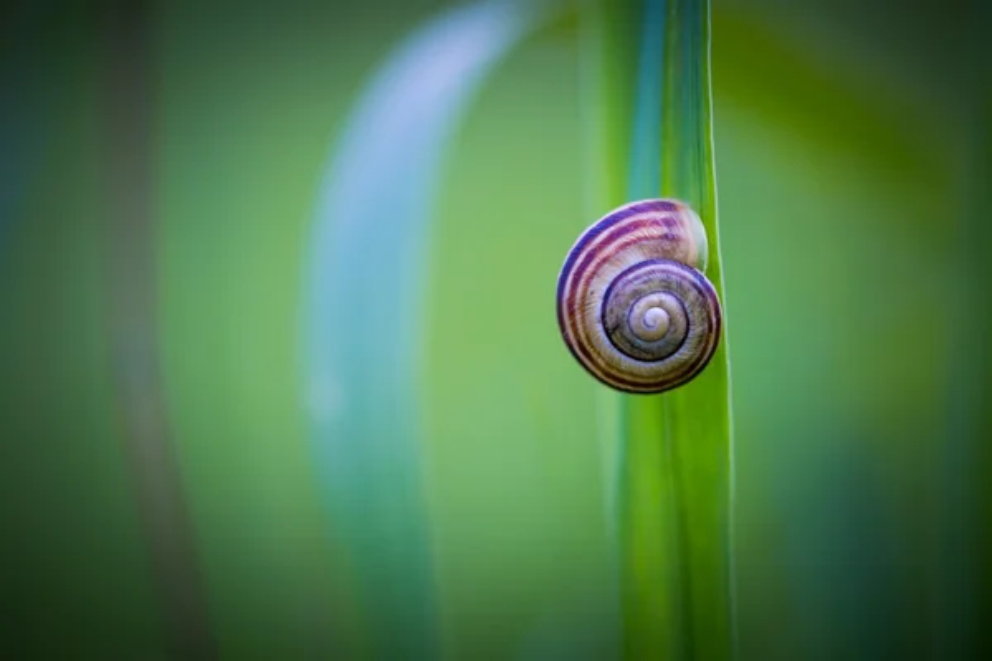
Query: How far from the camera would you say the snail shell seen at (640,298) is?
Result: Roughly 8.4 cm.
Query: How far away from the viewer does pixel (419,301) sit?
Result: Roughly 8.8 cm.
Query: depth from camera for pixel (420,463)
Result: Roughly 9.1 cm.
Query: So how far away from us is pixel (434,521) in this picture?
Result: Roughly 9.2 cm.
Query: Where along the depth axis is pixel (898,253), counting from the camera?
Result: Roughly 9.0 cm.
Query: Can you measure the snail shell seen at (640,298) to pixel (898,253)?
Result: Roughly 3.1 cm.
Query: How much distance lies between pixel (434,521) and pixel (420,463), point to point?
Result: Roughly 0.7 cm.
